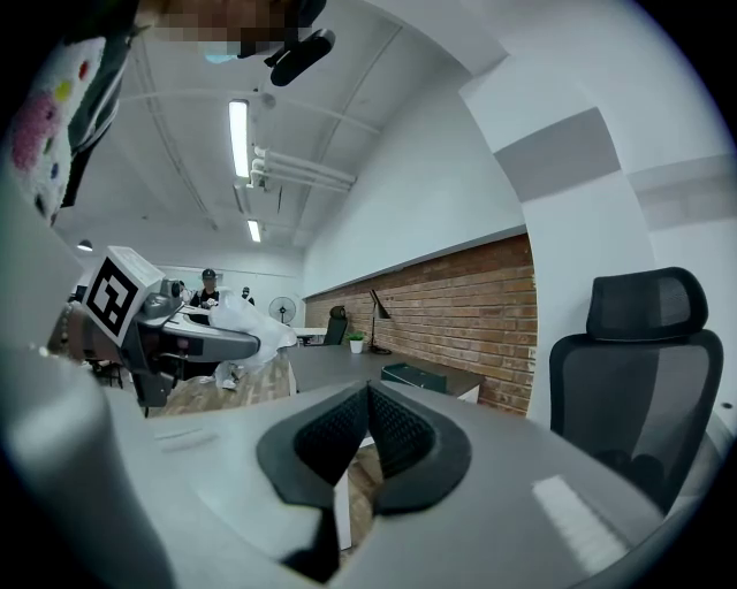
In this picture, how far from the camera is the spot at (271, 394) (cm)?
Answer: The depth is 193 cm.
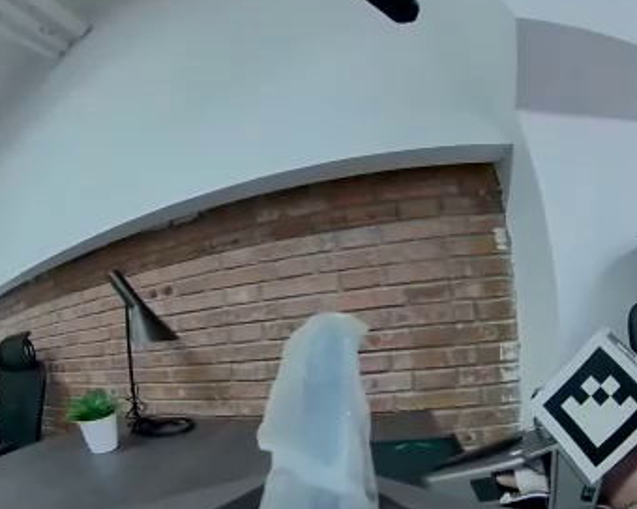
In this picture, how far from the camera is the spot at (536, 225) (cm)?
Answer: The depth is 59 cm.
